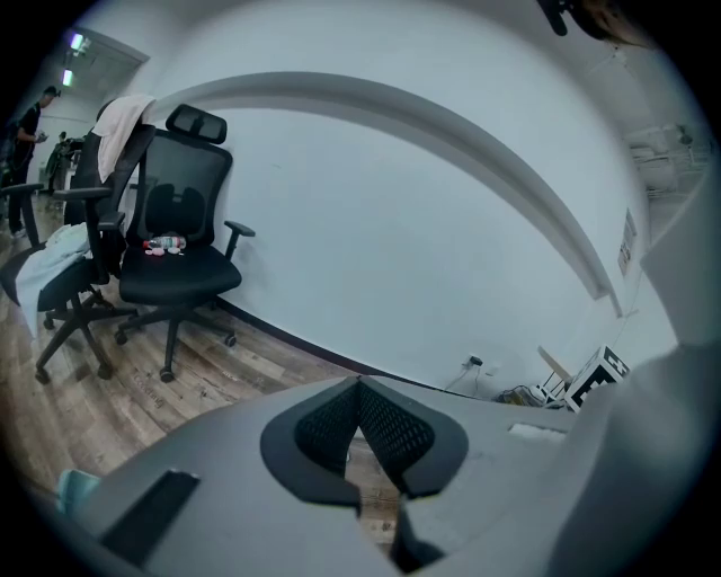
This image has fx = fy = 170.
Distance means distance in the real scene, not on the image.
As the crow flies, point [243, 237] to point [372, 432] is 111.4 cm.
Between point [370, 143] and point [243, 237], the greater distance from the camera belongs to point [243, 237].
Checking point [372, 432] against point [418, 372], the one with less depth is point [372, 432].
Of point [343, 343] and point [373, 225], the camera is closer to point [373, 225].
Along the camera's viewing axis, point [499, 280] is 81.7 cm out.
